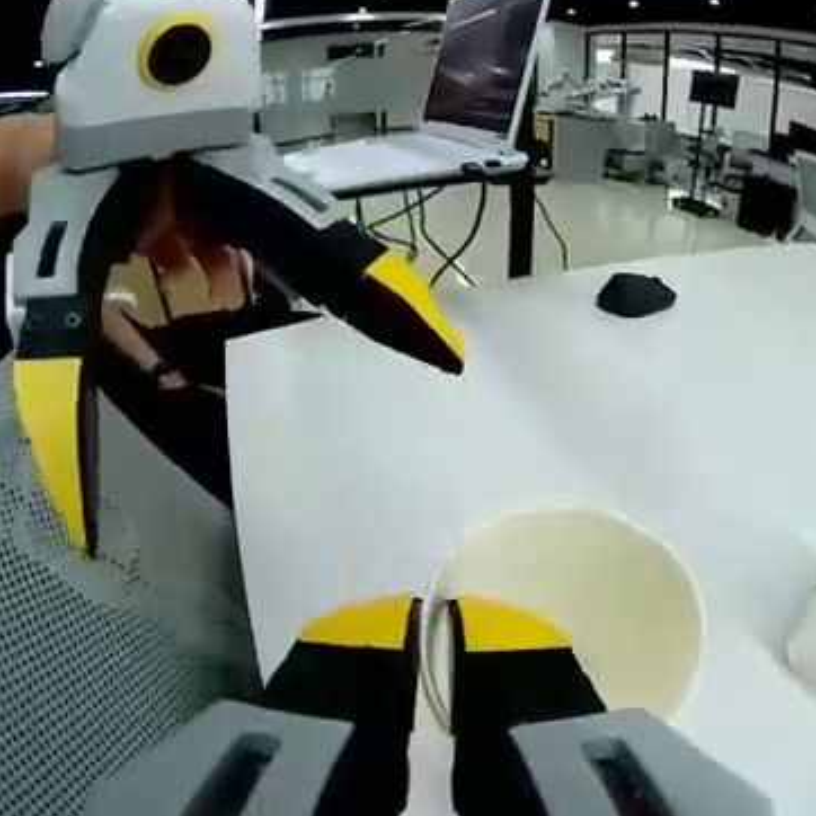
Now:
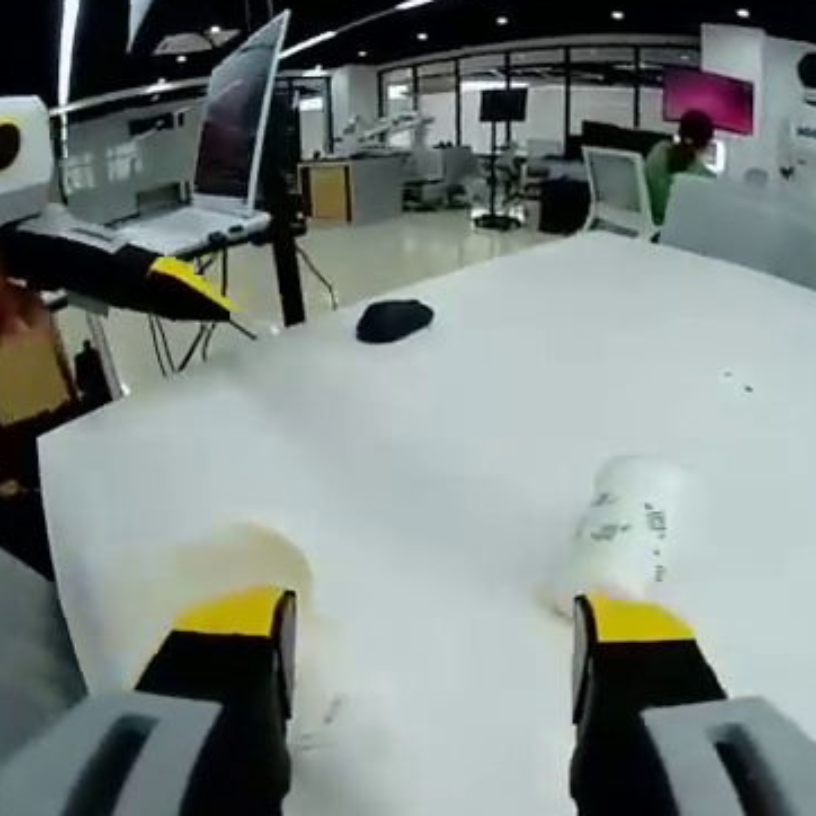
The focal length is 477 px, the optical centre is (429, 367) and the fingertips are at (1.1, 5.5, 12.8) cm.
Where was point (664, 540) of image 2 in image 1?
out of view
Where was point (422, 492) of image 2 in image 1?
[669, 498]
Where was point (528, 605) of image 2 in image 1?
[762, 649]
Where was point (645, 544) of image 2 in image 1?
out of view
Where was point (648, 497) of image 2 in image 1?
out of view
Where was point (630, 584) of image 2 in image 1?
out of view
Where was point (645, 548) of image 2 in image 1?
out of view
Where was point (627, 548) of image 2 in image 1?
out of view
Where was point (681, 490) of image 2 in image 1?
out of view
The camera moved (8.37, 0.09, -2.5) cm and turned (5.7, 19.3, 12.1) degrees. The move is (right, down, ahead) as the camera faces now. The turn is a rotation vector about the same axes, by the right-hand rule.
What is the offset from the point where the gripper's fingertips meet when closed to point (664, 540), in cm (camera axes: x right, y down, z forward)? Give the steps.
Match in image 1: out of view, so can't triangulate
Estimated depth ≈ 21.2 cm
Right of the camera ≈ 12.1 cm
Down from the camera ≈ 8.9 cm
From the fingertips = (right, down, depth) - fingertips = (12.1, 8.9, 21.2) - (1.1, 5.5, 12.8) = (11.0, 3.4, 8.4) cm
If I closed now, would that point be between the fingertips? no
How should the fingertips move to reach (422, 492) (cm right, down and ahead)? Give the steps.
Match in image 1: (669, 498)
Lens distortion: too large to triangulate
Estimated depth ≈ 33.3 cm
Right of the camera ≈ -0.5 cm
Down from the camera ≈ 9.0 cm
From the fingertips = (right, down, depth) - fingertips = (-0.5, 9.0, 33.3) - (1.1, 5.5, 12.8) = (-1.6, 3.5, 20.5) cm
If I closed now, would that point be between the fingertips? no
